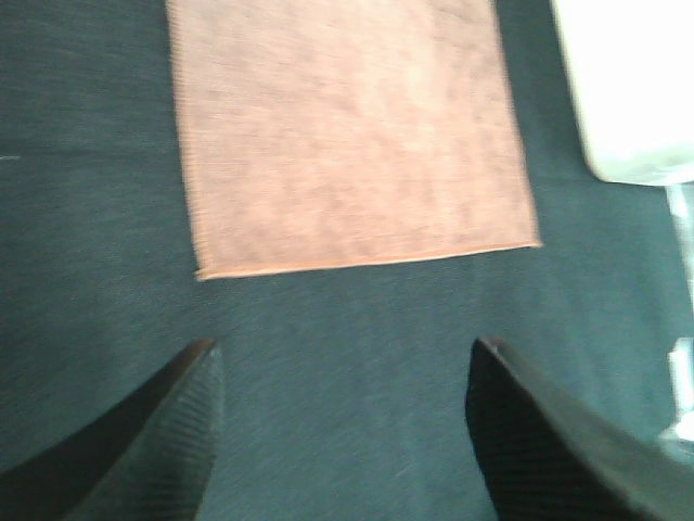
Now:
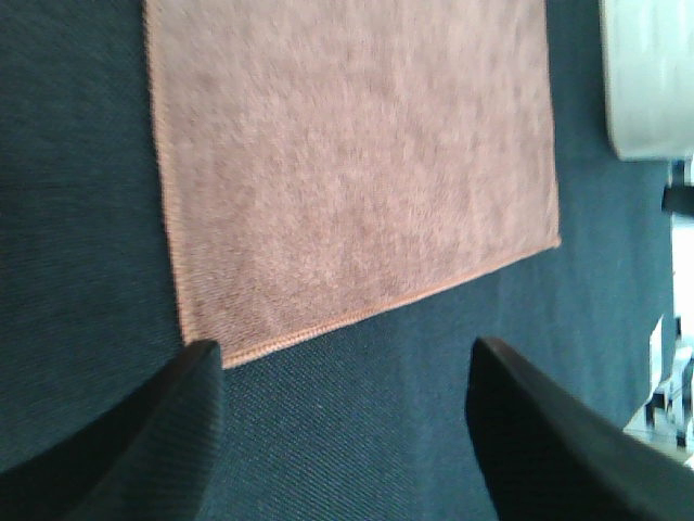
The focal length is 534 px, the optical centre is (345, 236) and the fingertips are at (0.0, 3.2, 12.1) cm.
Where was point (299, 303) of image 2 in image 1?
[284, 245]
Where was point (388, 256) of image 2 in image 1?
[359, 226]
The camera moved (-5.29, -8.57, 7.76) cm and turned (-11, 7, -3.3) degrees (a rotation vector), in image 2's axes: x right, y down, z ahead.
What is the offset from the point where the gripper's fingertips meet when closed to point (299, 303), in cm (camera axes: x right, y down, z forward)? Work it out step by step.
Same point in image 1: (284, 245)
Lens distortion: small
Corrected for the turn = (284, 245) rotated by (11, -7, 3.3) degrees = (218, 135)
Disparity in y = 135 - 303 = -168 px
Pixels from centre = 135 - 236 = -101 px
Depth = (focal length × move down - pixels from centre × move ahead) / disparity = (534 × (-8.57) - (-101) × 7.76) / (-168) = (-4576.38 - (-783.76)) / (-168) = -3792.62 / (-168) = 22.6 cm
Right of the camera = (x - centre x) × depth / focal length = (299 - 345) × 22.6 / 534 = -1.9 cm
Down from the camera = (y - centre y) × depth / focal length = (303 - 236) × 22.6 / 534 = 2.8 cm
From the fingertips = (right, down, depth) - fingertips = (-1.9, 2.8, 22.6) - (0.0, 3.2, 12.1) = (-1.9, -0.4, 10.5) cm
If I closed now, would that point be between the fingertips? no
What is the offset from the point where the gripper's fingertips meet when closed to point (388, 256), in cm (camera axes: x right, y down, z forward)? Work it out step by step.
Same point in image 1: (359, 226)
Lens distortion: small
Corrected for the turn = (359, 226) rotated by (11, -7, 3.3) degrees = (297, 120)
Disparity in y = 120 - 256 = -136 px
Pixels from centre = 120 - 236 = -116 px
Depth = (focal length × move down - pixels from centre × move ahead) / disparity = (534 × (-8.57) - (-116) × 7.76) / (-136) = (-4576.38 - (-900.16)) / (-136) = -3676.22 / (-136) = 27.0 cm
Right of the camera = (x - centre x) × depth / focal length = (388 - 345) × 27.0 / 534 = 2.2 cm
Down from the camera = (y - centre y) × depth / focal length = (256 - 236) × 27.0 / 534 = 1.0 cm
From the fingertips = (right, down, depth) - fingertips = (2.2, 1.0, 27.0) - (0.0, 3.2, 12.1) = (2.2, -2.2, 14.9) cm
If I closed now, would that point be between the fingertips? no
